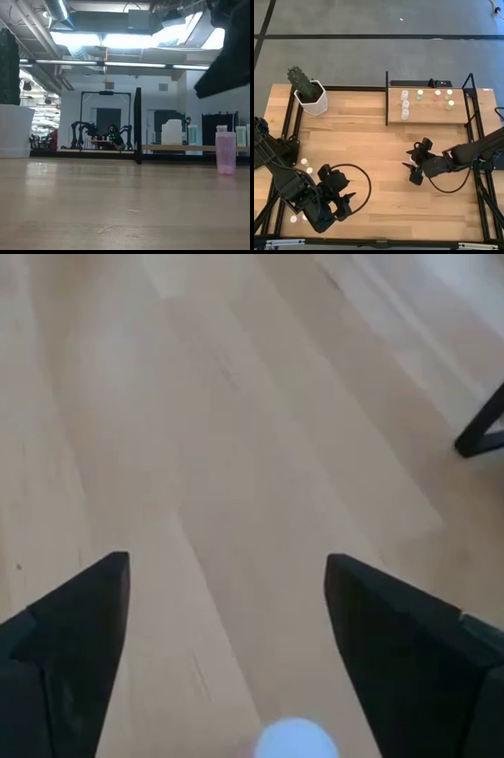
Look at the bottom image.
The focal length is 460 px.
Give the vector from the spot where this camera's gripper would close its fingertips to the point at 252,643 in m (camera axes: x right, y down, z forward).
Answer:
(0.005, 0.048, 0.112)

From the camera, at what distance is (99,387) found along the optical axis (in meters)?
0.296

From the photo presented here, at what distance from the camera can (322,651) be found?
0.741 feet

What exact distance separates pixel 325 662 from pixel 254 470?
0.379 ft

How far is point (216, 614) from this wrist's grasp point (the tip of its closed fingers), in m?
0.123

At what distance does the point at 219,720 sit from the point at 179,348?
24.9cm

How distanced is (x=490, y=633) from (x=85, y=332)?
1.076ft

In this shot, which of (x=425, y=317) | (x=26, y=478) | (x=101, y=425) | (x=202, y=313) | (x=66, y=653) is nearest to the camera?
(x=66, y=653)

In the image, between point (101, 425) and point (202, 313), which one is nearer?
point (101, 425)

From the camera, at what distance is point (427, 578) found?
0.847 feet

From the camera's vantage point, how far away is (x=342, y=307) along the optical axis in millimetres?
383

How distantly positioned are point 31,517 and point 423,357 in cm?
30.3

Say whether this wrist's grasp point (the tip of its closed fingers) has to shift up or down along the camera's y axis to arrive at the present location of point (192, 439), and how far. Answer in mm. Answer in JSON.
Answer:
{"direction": "up", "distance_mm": 59}

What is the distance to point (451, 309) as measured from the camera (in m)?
0.402

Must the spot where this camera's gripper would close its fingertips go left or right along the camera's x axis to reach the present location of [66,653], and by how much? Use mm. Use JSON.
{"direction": "left", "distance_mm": 21}

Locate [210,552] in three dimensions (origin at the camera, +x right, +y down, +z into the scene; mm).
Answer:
(-23, 25, 244)

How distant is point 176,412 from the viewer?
0.294 metres

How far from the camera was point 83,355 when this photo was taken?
0.310m

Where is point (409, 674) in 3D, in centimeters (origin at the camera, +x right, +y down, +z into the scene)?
(2.5, 2.8, 7.9)

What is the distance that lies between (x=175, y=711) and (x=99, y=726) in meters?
0.129

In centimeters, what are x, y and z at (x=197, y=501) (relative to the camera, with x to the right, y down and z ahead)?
(-3.2, -0.3, 26.0)

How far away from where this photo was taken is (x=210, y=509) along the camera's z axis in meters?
0.258

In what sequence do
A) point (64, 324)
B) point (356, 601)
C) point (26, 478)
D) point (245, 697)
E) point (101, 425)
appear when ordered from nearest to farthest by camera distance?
point (356, 601), point (245, 697), point (26, 478), point (101, 425), point (64, 324)

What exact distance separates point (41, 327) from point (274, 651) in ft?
0.920

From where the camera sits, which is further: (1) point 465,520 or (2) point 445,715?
(1) point 465,520

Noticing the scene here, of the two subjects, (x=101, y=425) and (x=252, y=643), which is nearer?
(x=252, y=643)

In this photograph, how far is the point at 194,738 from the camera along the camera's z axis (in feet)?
0.639
